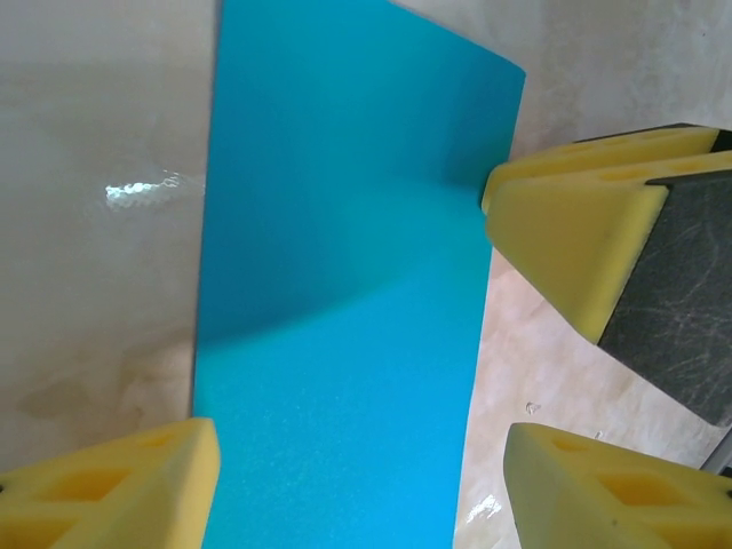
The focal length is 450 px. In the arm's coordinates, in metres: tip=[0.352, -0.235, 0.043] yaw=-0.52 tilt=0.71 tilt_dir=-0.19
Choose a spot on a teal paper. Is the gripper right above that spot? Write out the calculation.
Teal paper: at (361, 125)
Where the gripper would land: (293, 392)
Error right in the image ≈ 0.020 m
Error up in the image ≈ 0.066 m
Image right, in the arm's axes = (cos(yaw), sin(yaw)) = (cos(-0.52), sin(-0.52)) = (0.868, -0.497)
Image up, in the arm's axes = (-sin(yaw), cos(yaw)) = (0.497, 0.868)
Move = error right × image right + error up × image up = 0.020 × (0.868, -0.497) + 0.066 × (0.497, 0.868) = (0.050, 0.047) m
Goal = tip + move = (0.352, -0.235) + (0.050, 0.047) = (0.402, -0.188) m
Length of the move = √(0.050² + 0.047²) = 0.069 m
Lined up (within 0.02 m)? 0.069 ≥ 0.02, so no
